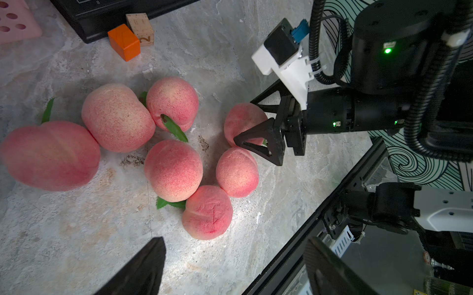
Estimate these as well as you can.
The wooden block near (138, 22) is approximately three centimetres in width.
